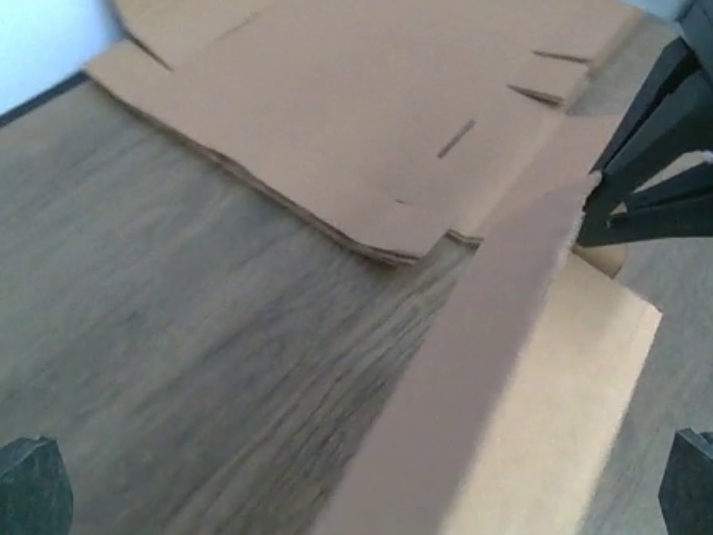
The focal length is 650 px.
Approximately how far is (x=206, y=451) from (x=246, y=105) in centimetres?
30.8

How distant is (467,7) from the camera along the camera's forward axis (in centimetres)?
67.8

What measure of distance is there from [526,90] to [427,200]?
0.172 m

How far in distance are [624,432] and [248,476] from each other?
0.243 metres

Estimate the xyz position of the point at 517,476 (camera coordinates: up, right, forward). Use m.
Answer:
(-0.067, 0.052, 0.211)

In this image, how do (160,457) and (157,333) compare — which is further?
(157,333)

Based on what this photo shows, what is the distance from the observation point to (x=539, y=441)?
0.217m

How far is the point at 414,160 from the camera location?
1.806ft

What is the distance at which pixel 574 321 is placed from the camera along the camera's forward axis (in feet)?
0.804

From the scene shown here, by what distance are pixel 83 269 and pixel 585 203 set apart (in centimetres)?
37.4

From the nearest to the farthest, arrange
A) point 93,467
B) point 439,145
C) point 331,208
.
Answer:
point 93,467 < point 331,208 < point 439,145

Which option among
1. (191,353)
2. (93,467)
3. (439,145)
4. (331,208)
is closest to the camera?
(93,467)

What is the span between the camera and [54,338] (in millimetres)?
450

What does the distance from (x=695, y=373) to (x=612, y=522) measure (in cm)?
12.9

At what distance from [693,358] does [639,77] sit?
30.9 centimetres

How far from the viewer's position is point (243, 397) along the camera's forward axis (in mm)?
430

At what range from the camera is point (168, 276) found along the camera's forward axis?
48.2cm

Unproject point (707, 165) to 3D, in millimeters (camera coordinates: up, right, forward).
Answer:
(39, 133, 243)

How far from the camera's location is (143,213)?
0.514m

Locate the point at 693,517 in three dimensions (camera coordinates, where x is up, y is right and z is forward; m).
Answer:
(-0.034, 0.045, 0.088)

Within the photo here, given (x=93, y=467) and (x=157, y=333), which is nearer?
(x=93, y=467)

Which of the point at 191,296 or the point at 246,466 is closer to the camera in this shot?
the point at 246,466

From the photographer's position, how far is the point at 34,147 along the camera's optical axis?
0.550 metres
